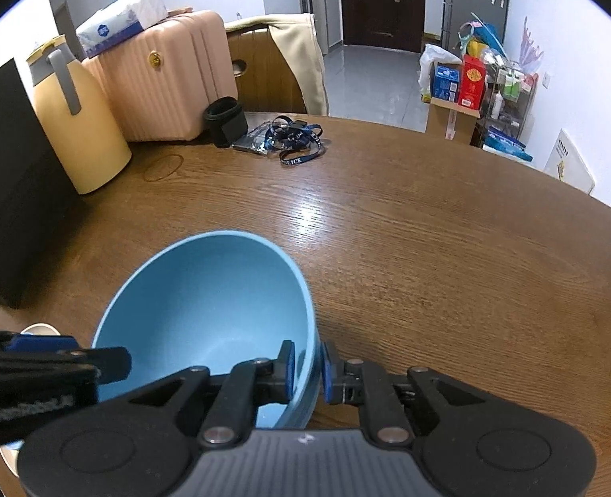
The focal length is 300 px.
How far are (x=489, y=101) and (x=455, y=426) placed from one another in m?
1.979

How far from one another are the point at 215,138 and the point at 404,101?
7.575 feet

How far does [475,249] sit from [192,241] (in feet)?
0.943

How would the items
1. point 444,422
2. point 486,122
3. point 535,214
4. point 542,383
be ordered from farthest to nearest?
point 486,122 → point 535,214 → point 542,383 → point 444,422

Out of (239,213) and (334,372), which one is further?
(239,213)

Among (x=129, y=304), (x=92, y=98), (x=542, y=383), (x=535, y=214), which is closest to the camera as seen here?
(x=129, y=304)

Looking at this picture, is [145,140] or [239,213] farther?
[145,140]

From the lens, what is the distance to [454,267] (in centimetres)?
28.3

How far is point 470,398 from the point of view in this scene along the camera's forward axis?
2.55 inches

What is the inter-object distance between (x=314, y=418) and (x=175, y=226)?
28.3 cm

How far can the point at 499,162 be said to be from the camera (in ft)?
1.322

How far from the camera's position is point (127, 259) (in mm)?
331

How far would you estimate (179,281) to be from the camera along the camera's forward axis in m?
0.181

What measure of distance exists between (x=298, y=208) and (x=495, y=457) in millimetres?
331

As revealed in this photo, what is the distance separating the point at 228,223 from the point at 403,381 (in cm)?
30.2

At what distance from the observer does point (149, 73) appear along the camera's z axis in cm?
37.5

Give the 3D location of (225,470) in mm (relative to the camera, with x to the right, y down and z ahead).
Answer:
(-15, 40, 41)

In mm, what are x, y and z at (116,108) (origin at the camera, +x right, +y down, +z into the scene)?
(-371, -288, 452)

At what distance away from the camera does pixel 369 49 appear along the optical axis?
138.82 inches

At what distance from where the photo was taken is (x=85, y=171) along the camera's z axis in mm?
417

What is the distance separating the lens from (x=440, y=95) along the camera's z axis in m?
1.434

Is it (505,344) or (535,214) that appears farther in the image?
(535,214)

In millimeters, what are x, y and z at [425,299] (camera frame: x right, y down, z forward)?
(115, 47, 262)
